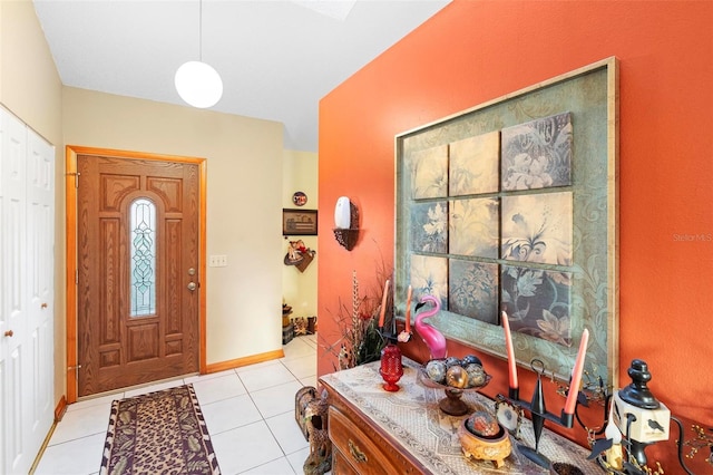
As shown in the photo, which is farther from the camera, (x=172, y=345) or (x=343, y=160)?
(x=172, y=345)

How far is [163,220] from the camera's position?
3014mm

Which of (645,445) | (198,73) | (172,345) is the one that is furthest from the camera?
(172,345)

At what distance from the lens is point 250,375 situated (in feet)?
10.5

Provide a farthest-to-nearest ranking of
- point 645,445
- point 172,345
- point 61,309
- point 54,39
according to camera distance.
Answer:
1. point 172,345
2. point 61,309
3. point 54,39
4. point 645,445

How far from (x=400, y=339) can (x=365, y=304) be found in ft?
1.95

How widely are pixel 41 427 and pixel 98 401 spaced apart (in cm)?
65

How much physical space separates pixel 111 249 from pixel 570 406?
10.8ft

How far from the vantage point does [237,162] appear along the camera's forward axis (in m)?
3.31

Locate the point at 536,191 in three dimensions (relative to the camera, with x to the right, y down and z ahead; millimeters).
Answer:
(625, -161, 1168)

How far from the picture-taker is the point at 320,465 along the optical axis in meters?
1.89

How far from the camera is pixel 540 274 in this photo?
1152 millimetres

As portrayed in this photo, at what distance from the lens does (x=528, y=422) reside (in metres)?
1.16

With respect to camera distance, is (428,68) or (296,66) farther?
(296,66)

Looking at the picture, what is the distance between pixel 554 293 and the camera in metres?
1.11

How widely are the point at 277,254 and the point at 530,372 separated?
9.17 ft

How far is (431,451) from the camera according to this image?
1.00 m

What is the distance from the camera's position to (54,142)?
7.91ft

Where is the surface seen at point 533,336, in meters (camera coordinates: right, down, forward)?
(0.61, 0.34, 1.17)

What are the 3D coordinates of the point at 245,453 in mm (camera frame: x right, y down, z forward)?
(-697, 1355, 2113)

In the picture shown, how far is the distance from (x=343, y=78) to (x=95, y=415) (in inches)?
122

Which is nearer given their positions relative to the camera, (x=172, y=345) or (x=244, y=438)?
(x=244, y=438)

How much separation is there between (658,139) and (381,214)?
1243 mm
